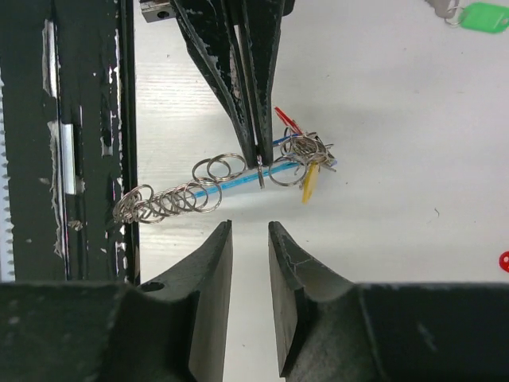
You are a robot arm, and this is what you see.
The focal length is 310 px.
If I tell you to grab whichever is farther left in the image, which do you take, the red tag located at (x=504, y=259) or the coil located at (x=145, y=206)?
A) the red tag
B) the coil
B
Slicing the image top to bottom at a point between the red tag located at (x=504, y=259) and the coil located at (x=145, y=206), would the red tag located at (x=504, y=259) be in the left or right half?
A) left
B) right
B
